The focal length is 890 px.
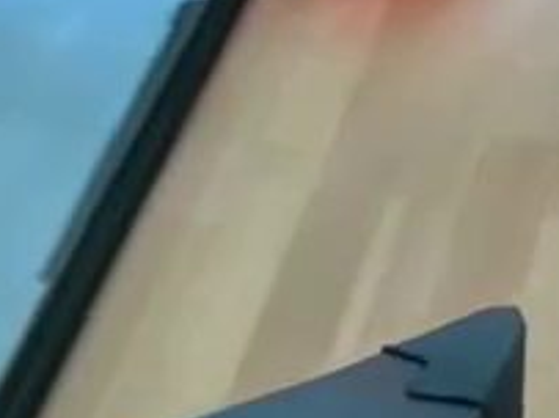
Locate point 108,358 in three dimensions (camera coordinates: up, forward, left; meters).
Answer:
(-0.086, 0.544, 0.093)

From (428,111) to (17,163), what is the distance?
51.43 inches

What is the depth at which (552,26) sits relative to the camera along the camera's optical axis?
0.57 meters

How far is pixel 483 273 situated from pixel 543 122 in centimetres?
11.0

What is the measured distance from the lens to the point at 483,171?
533 millimetres

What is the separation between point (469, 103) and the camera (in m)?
0.56

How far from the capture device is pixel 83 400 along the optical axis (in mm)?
536

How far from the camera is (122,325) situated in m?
0.55

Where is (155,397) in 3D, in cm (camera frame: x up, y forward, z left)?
(-10.5, 52.3, 6.5)

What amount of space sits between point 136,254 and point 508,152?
236 mm

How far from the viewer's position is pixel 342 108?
58.9 centimetres

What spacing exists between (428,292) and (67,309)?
0.21 metres

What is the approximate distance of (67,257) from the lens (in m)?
0.57

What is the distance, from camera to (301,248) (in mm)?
543

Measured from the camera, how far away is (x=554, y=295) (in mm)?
478

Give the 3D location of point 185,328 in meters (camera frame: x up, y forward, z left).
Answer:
(-0.069, 0.540, 0.050)
